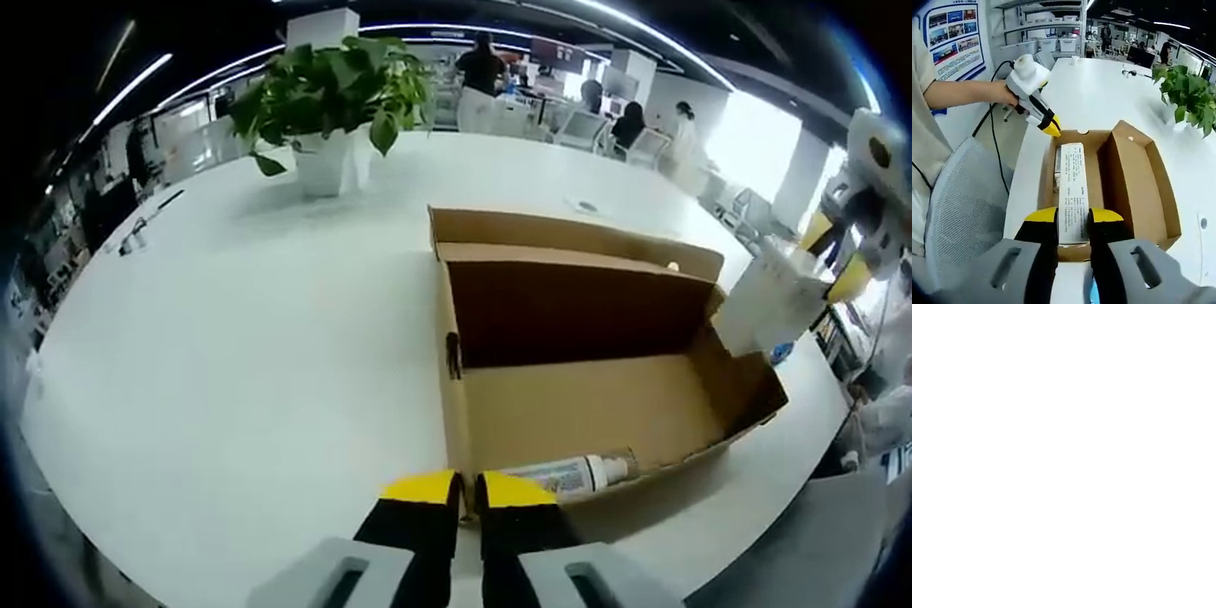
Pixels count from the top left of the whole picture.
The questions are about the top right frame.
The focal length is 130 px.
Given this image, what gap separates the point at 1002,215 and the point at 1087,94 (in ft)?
2.107

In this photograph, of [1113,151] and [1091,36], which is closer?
[1113,151]

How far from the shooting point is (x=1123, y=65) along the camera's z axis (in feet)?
3.537

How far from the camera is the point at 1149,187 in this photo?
0.905 feet

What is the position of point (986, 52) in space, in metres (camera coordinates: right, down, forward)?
(-1.233, -1.496, 1.360)

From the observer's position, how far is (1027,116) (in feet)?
0.893

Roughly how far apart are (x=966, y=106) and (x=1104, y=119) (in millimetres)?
1730

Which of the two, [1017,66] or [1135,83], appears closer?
[1017,66]

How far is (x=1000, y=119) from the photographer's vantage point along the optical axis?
1785 millimetres

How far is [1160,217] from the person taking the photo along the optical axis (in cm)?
23.5

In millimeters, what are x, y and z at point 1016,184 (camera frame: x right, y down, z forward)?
(-132, 87, 343)

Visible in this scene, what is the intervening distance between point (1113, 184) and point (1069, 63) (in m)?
1.187

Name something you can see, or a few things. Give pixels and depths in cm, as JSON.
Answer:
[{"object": "long white printed carton", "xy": [1073, 200], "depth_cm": 11.8}]

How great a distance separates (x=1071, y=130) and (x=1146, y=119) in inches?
15.69

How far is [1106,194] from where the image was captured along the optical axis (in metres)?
0.311

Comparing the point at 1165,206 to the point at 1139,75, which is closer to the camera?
the point at 1165,206

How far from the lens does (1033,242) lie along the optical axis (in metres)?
0.060

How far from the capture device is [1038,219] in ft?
0.293
